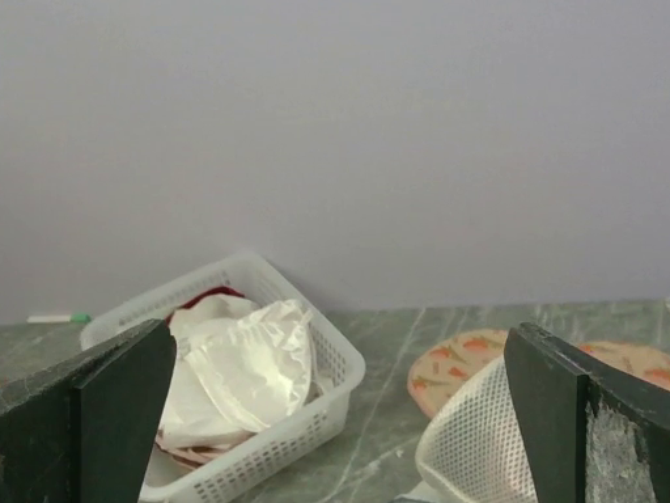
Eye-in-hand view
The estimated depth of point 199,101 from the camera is 29.0 inches.
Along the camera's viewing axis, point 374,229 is 31.1 inches out.
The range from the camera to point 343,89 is 27.3 inches.
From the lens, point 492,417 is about 18.0 inches away.
